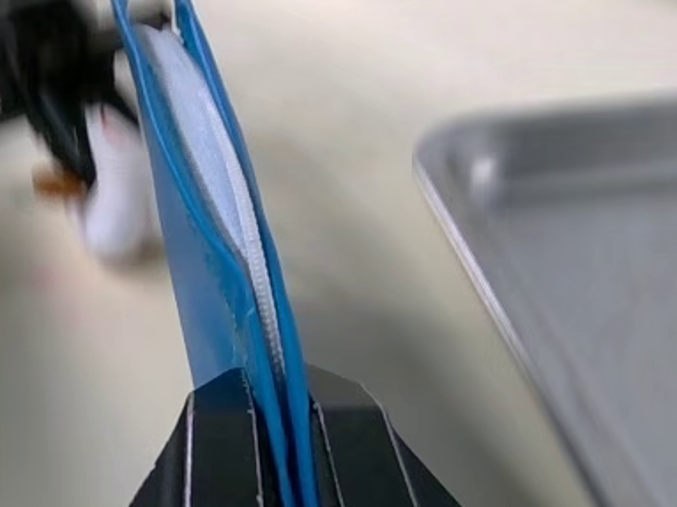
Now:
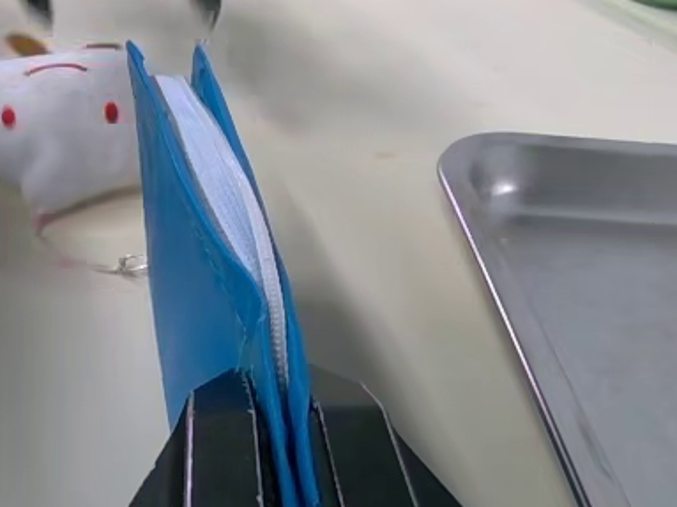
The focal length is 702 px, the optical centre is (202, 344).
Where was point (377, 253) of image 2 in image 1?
[363, 255]
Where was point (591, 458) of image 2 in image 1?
[589, 423]
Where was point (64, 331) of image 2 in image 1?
[70, 379]
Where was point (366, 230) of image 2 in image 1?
[351, 235]
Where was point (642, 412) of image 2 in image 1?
[641, 369]
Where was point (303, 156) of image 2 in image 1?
[284, 173]
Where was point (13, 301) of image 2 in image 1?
[21, 359]
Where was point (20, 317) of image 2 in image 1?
[28, 373]
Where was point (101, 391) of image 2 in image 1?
[109, 431]
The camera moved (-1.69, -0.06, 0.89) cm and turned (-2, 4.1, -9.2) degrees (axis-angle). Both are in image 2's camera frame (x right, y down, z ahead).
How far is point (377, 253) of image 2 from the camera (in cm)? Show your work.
Same point in image 1: (363, 255)
Lens distortion: small
With the camera's turn undone = (363, 255) rotated by (2, -4.1, 9.2) degrees = (326, 254)
Disparity in x = 326 - 377 = -51 px
Pixels from centre = 326 - 202 = 124 px
Depth = (focal length * move right - pixels from centre * move ahead) / disparity = (702 * (-1.69) - 124 * 0.89) / (-51) = (-1186.38 - 110.36) / (-51) = -1296.74 / (-51) = 25.4 cm
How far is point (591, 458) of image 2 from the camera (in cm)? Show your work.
Same point in image 1: (589, 423)
Lens distortion: small
With the camera's turn undone = (589, 423) rotated by (2, -4.1, 9.2) degrees = (510, 451)
Disparity in x = 510 - 591 = -81 px
Pixels from centre = 510 - 202 = 308 px
Depth = (focal length * move right - pixels from centre * move ahead) / disparity = (702 * (-1.69) - 308 * 0.89) / (-81) = (-1186.38 - 274.12) / (-81) = -1460.5 / (-81) = 18.0 cm
